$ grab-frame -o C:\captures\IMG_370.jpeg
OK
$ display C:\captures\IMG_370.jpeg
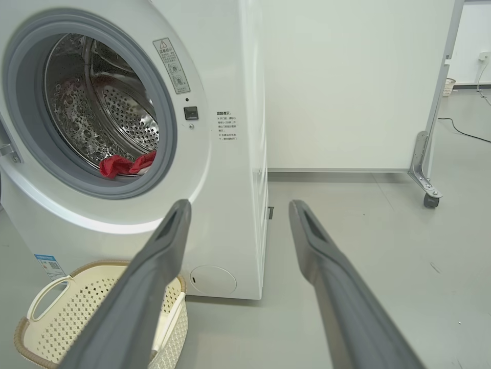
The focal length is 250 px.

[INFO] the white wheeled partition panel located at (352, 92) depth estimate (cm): 89.9
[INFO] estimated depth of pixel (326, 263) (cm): 8.2
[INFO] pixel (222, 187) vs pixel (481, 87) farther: pixel (481, 87)
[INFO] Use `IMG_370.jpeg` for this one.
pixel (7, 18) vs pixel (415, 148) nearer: pixel (7, 18)
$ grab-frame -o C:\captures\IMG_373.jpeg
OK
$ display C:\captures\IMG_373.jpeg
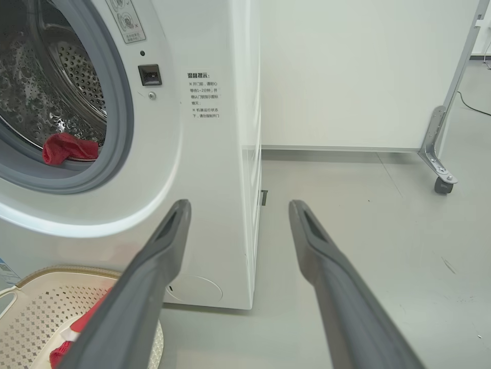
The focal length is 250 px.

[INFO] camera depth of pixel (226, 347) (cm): 44.8
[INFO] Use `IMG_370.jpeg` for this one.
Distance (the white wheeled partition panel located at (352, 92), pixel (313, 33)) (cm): 23.1
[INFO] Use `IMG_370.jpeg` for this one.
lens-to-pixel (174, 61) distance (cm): 37.3
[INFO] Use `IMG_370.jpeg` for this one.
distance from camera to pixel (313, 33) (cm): 83.3
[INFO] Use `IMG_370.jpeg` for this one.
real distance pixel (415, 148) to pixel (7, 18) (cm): 116.9
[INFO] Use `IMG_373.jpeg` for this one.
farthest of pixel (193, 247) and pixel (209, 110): pixel (193, 247)
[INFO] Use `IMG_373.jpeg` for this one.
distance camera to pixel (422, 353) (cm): 42.2
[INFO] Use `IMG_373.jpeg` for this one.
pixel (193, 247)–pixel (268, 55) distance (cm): 63.4
